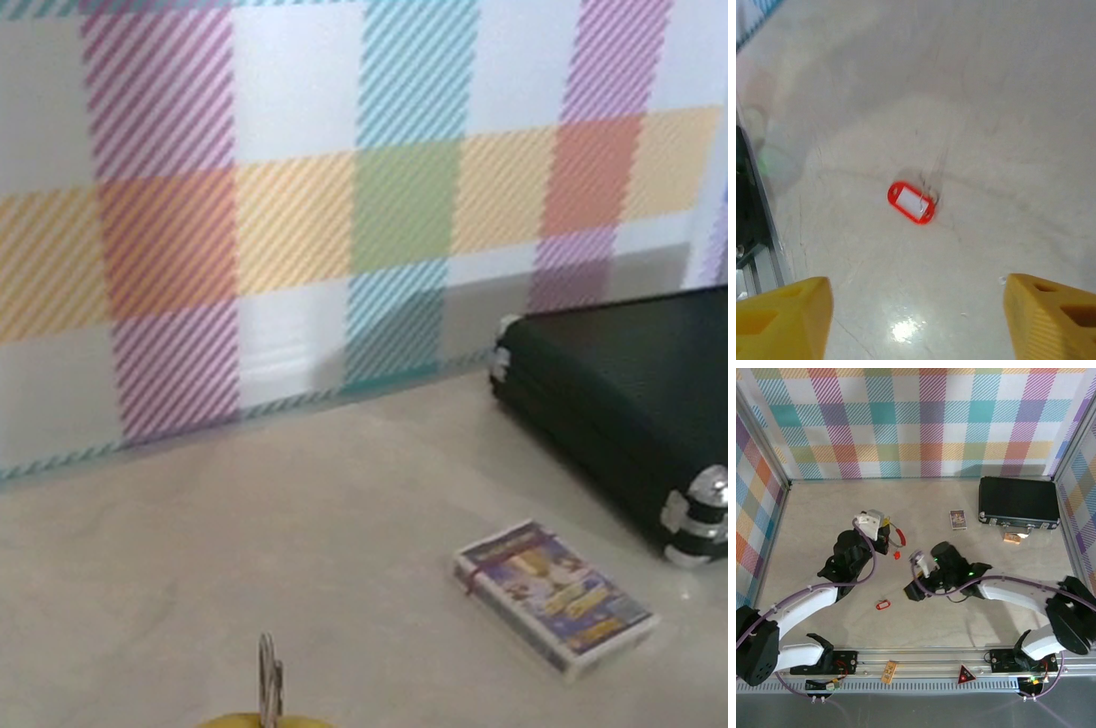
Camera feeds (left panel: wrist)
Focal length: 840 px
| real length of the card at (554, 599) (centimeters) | 8.6 |
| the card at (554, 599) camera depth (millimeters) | 413 |
